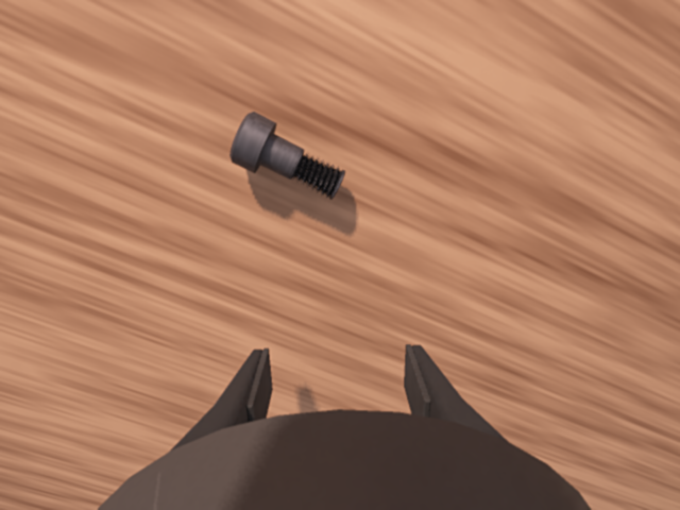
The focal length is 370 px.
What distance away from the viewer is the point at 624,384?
150 millimetres

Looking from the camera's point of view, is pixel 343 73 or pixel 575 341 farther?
pixel 575 341

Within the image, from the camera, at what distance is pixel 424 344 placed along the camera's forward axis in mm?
140

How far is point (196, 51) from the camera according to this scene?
0.102 metres

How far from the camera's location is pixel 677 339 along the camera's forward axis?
142 millimetres

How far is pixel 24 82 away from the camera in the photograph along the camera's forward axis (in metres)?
0.104

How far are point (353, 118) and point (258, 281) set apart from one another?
2.46 inches

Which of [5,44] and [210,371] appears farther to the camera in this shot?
[210,371]

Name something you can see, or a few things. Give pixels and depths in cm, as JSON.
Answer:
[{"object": "bolt", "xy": [281, 155], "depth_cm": 10.1}]

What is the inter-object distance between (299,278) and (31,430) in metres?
0.133

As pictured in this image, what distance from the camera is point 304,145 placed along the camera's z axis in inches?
4.42

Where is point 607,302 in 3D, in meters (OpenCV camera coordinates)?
(0.098, 0.017, 0.135)

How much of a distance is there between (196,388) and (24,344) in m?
0.064

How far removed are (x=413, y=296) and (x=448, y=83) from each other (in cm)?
7.0

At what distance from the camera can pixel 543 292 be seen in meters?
0.133

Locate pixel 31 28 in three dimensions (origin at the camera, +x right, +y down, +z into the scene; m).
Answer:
(-0.083, -0.061, 0.100)

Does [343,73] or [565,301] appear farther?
[565,301]

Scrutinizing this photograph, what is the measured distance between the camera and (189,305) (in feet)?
0.434
